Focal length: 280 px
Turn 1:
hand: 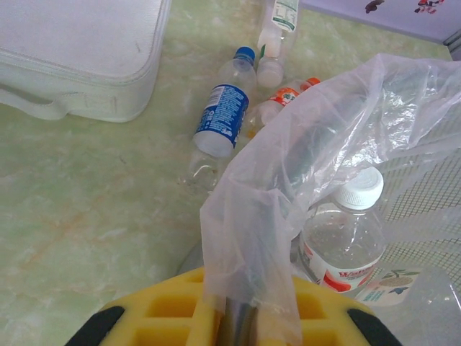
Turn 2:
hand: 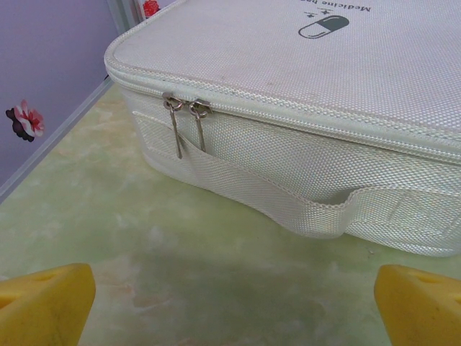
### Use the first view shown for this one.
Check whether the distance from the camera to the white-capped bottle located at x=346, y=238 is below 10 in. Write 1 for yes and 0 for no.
1

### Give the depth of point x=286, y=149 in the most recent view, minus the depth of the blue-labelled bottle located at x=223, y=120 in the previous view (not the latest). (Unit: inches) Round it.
-8 in

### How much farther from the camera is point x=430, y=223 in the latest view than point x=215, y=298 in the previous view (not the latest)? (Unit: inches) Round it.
3 in

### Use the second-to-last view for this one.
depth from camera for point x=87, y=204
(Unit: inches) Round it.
12 in

